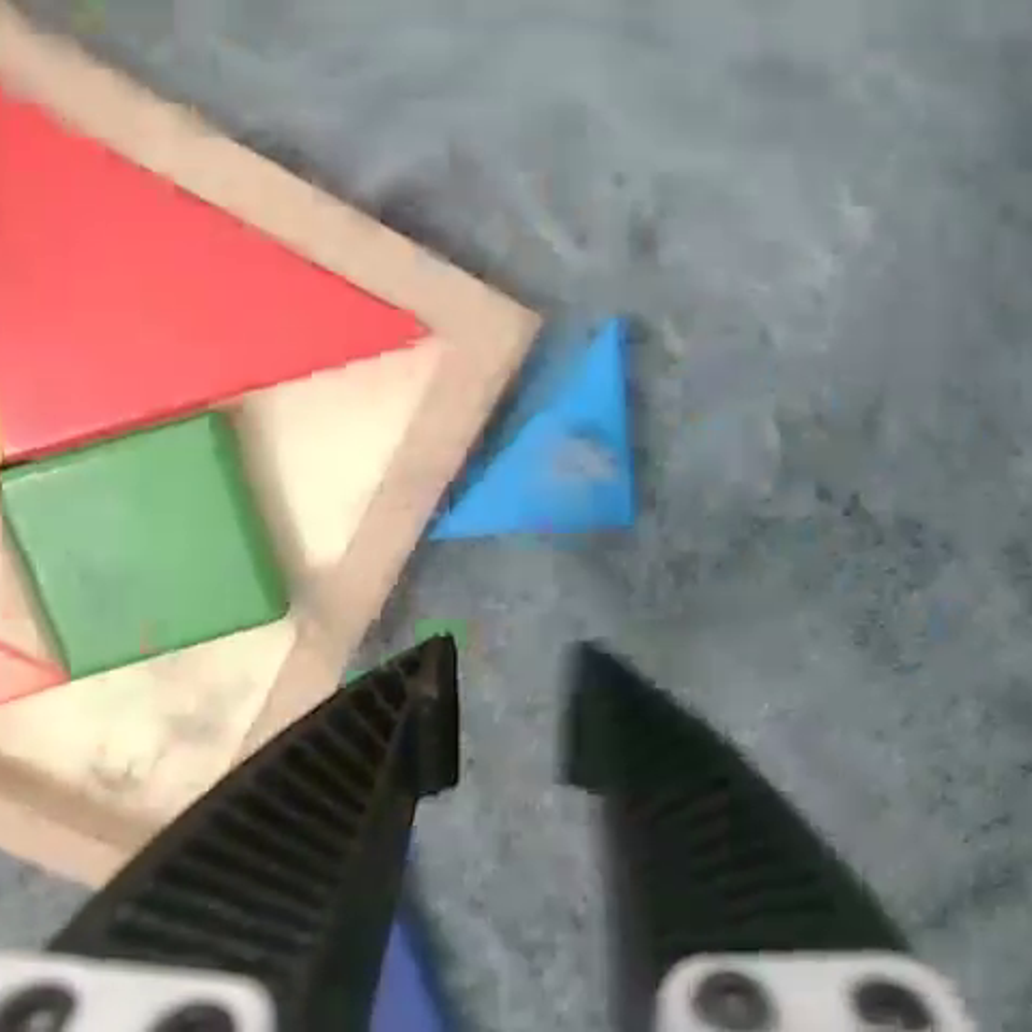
Q1. If a divider is placed between the light blue triangle seen at (551,459) and the red triangle seen at (89,278), on which side of it in the image does the red triangle seen at (89,278) end up, right or left?
A1. left

Q2. Which direction word would guide someone correctly about where the green square is relative to the light blue triangle seen at (551,459), left or right?
A2. left

Q3. Suppose a half-photo thumbnail must include the red triangle seen at (89,278). Which half, right or left, should it show?
A3. left

Q4. To centre the green square by extending the frame, which side should I extend, left or right?
A4. left

